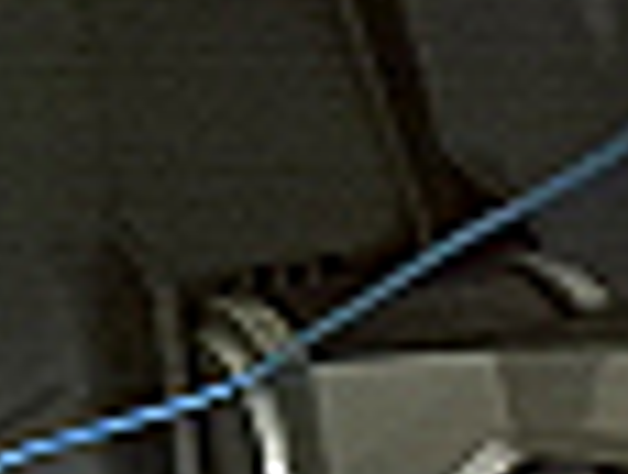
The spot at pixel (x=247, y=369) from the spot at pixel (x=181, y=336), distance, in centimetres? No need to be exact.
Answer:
4 cm
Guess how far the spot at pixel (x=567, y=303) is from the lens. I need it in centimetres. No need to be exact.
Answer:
45 cm
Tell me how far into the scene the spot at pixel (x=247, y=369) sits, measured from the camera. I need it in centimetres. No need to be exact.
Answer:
38 cm
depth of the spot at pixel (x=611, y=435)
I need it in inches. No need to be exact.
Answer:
12 in
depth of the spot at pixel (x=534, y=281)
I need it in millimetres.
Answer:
464 mm
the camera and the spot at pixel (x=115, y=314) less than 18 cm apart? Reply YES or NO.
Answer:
NO
